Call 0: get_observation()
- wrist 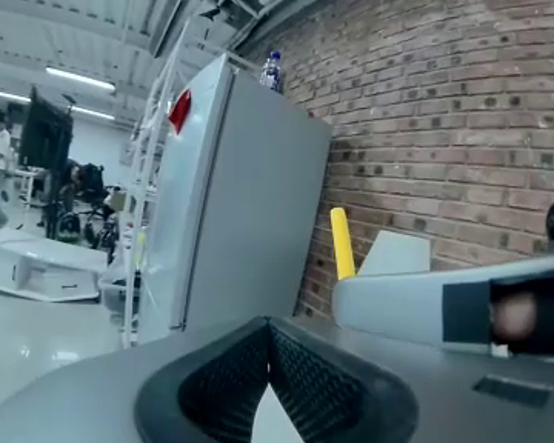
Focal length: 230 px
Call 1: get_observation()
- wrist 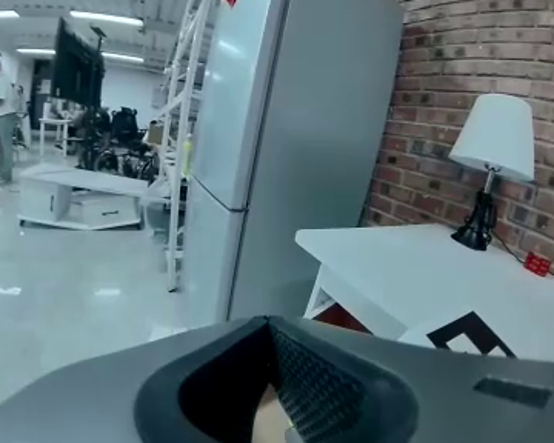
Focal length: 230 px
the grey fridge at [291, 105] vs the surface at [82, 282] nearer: the grey fridge at [291, 105]
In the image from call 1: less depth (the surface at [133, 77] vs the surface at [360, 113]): the surface at [360, 113]
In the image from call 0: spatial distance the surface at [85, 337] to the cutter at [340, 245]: 1.786 m
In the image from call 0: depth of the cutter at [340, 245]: 0.136 m
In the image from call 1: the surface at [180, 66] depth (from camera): 1.457 m
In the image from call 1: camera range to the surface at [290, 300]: 0.843 m
